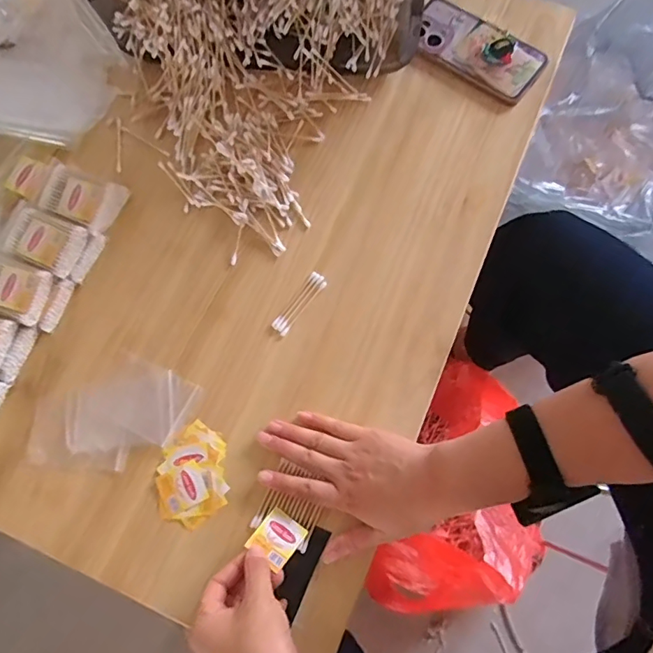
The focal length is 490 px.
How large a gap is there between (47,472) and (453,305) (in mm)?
429

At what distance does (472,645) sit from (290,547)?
0.610 m

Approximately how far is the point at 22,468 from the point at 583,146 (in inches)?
44.51

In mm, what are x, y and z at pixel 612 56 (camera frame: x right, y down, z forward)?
(613, -575, 1013)

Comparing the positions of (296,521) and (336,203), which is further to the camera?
(336,203)

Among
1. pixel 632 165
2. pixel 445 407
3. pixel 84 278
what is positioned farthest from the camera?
pixel 632 165

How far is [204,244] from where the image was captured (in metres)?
0.540

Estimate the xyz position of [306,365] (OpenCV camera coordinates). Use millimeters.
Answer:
(-19, 40, 489)

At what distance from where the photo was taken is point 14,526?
47.4 centimetres

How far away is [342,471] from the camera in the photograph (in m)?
0.437

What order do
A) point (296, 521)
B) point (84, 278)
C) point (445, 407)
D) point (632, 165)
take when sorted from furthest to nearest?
point (632, 165), point (445, 407), point (84, 278), point (296, 521)

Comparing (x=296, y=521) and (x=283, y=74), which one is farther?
(x=283, y=74)

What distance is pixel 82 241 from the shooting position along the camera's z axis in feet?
1.747

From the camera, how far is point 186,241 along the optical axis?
542mm

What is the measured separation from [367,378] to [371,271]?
116 millimetres

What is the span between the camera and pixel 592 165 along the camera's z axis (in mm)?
1010

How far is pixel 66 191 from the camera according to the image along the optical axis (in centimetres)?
54.0

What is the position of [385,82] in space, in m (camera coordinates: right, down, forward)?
(0.071, -0.284, 0.574)

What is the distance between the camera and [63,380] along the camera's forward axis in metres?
0.507

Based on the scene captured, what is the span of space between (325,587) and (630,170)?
1.026 m

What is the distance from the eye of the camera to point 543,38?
0.580m

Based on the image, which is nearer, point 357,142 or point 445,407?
point 357,142

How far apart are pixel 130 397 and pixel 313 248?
0.238m
